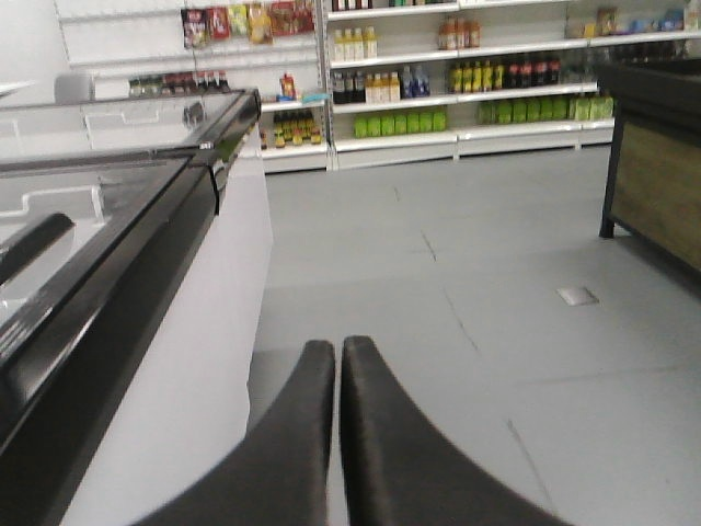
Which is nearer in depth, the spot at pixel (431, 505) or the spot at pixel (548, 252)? the spot at pixel (431, 505)
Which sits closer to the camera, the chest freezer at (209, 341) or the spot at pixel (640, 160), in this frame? the chest freezer at (209, 341)
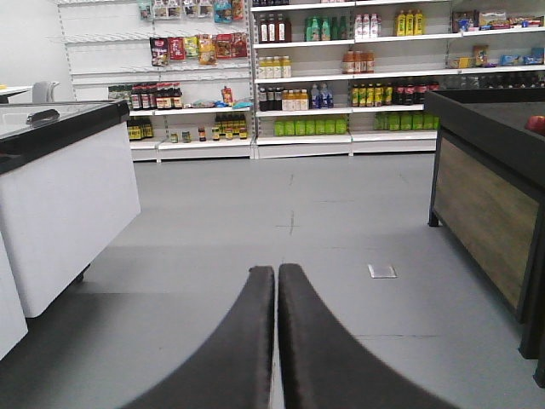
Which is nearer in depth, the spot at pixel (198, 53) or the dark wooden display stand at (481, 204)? the dark wooden display stand at (481, 204)
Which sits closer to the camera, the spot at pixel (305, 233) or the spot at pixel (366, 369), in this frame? the spot at pixel (366, 369)
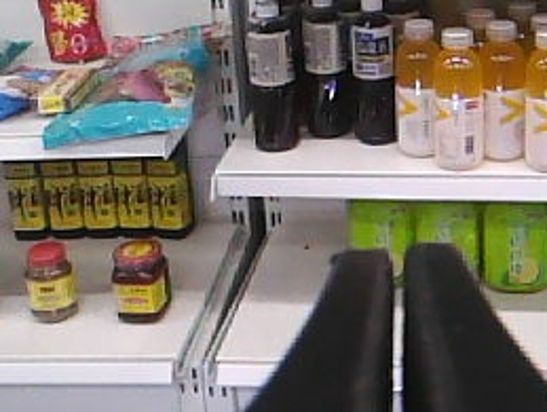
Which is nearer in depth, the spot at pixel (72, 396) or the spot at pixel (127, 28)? the spot at pixel (72, 396)
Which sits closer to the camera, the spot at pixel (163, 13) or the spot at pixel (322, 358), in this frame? the spot at pixel (322, 358)
